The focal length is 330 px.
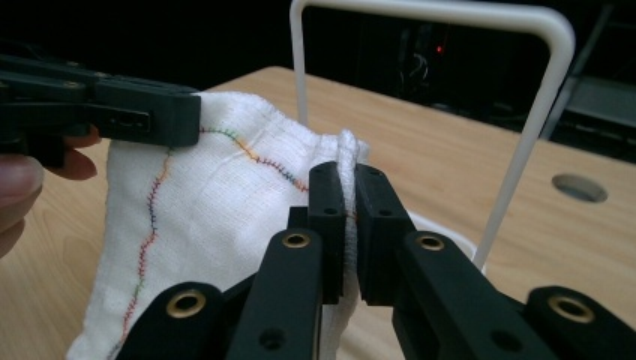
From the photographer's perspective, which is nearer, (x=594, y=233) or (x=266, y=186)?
(x=266, y=186)

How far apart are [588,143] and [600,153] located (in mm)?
104

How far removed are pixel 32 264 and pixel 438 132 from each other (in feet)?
1.517

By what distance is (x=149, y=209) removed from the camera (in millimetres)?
147

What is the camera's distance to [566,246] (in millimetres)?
280

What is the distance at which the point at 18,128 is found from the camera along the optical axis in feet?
0.358

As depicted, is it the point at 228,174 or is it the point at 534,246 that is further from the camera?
the point at 534,246

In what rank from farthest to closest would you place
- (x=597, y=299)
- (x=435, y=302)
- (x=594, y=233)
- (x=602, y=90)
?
(x=602, y=90) → (x=594, y=233) → (x=597, y=299) → (x=435, y=302)

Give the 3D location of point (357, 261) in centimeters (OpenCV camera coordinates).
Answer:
(1.1, 2.3, 9.1)

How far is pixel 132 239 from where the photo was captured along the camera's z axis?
14.7cm

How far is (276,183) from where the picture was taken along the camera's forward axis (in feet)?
0.439

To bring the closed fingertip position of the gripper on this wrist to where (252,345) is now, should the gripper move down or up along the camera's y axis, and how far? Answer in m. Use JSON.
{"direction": "down", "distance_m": 0.016}

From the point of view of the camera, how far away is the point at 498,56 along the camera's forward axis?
1.411 metres

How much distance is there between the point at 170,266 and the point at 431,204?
0.850 ft

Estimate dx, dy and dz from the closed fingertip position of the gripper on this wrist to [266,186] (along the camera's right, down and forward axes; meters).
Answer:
(-0.030, -0.004, 0.024)

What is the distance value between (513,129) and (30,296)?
6.523 feet

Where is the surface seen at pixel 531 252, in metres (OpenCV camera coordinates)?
(0.183, 0.062, 0.276)

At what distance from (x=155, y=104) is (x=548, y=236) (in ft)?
1.069

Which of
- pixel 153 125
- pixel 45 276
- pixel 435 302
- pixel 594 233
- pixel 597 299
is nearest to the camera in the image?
pixel 435 302

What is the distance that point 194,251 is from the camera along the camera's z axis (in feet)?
0.434

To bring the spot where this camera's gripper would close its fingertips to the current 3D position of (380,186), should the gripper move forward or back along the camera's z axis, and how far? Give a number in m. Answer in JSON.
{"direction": "back", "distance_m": 0.018}

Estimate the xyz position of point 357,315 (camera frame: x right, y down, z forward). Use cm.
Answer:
(2.9, 9.8, 23.3)

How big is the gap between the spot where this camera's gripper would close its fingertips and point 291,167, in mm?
33

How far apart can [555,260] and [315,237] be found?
28.6cm

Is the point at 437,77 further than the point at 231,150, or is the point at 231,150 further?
the point at 437,77

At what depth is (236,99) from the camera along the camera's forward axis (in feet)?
0.482

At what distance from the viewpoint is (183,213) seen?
0.142 meters
